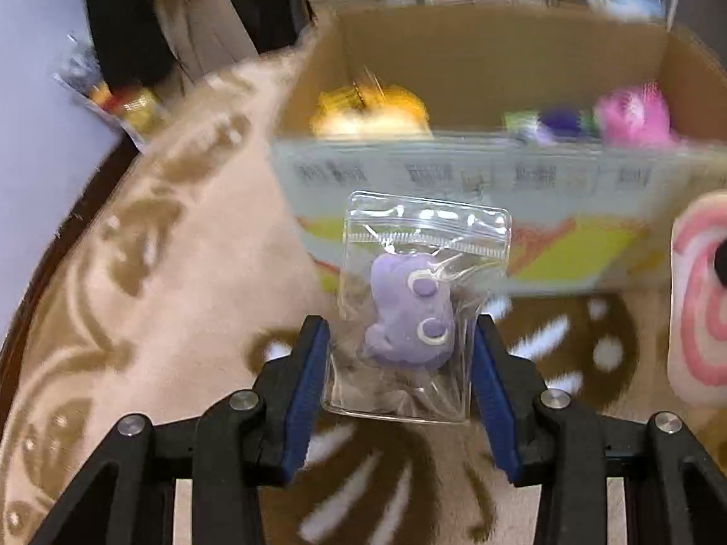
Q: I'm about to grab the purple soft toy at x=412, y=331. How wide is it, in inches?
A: It measures about 0.9 in.
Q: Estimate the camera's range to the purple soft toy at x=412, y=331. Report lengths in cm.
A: The depth is 11.5 cm.
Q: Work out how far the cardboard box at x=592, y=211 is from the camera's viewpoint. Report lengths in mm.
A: That's 149 mm.
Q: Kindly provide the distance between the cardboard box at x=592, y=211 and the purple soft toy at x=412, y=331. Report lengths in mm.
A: Roughly 92 mm.
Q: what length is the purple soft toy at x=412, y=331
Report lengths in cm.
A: 3.5 cm.
